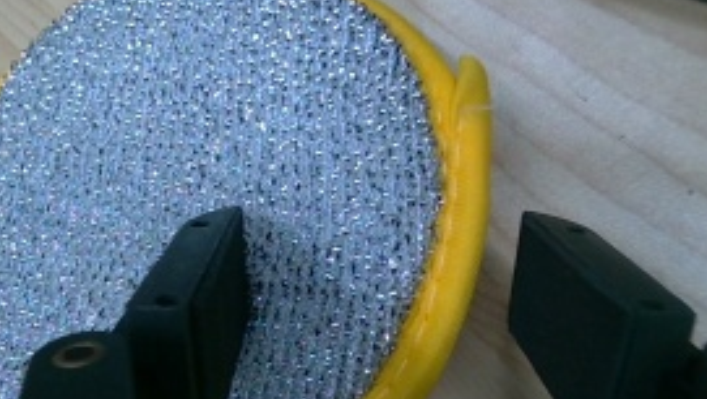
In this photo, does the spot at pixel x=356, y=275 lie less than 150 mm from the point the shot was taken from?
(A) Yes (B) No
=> (A)
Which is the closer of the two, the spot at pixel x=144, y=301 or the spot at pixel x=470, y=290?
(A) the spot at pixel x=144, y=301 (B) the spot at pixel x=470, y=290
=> (A)
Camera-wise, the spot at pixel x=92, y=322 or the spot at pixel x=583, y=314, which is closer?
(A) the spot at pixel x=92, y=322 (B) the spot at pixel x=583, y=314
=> (B)
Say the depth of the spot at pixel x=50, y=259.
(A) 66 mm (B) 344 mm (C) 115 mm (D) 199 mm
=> (C)
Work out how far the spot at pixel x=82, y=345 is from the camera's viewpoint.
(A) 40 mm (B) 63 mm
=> (B)
